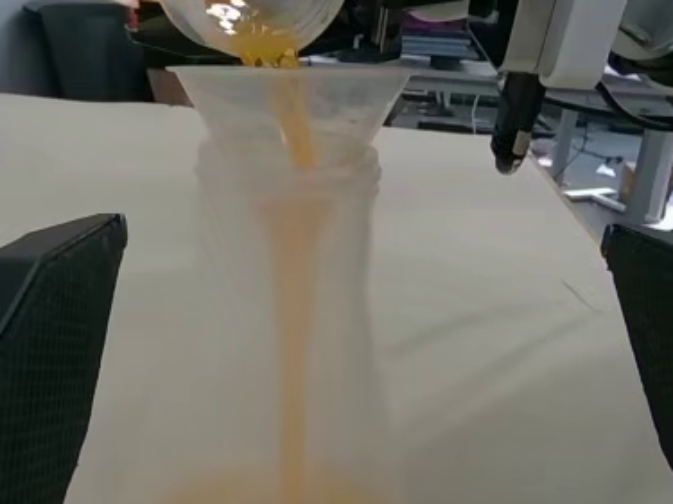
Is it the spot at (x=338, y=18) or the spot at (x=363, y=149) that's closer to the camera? spot at (x=363, y=149)
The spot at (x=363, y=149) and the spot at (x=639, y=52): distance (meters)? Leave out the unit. 0.190
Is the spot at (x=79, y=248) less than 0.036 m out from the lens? No.
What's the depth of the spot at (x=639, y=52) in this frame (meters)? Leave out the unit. 0.295
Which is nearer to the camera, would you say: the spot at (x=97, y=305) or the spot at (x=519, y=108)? spot at (x=97, y=305)
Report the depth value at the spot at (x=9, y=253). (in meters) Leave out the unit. 0.078
